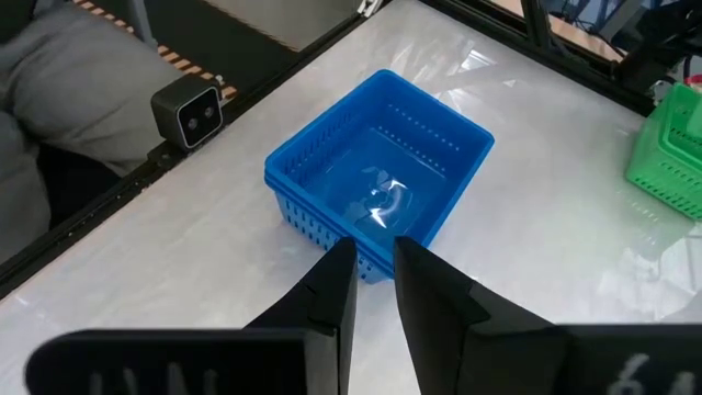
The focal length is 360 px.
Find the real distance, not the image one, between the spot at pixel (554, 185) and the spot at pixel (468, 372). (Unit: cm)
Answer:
Close to 38.1 centimeters.
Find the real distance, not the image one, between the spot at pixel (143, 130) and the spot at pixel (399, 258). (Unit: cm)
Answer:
Close to 57.7 centimeters.
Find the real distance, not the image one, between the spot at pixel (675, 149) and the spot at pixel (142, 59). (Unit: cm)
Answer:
Close to 72.8 centimeters.
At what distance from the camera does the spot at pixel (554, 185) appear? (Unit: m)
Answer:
The depth is 0.381 meters.
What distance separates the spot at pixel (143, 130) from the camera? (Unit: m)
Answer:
I'd say 0.550 meters.
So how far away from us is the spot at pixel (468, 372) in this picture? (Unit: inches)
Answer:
Looks like 2.3 inches.
